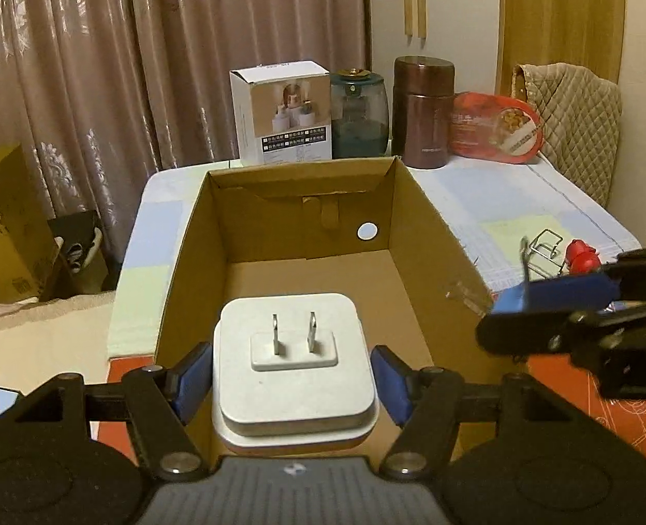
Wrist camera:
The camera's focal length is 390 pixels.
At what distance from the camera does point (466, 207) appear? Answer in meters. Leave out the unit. 0.574
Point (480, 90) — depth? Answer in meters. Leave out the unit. 0.812
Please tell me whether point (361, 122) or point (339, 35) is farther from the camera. point (339, 35)
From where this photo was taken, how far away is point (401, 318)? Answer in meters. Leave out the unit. 0.399
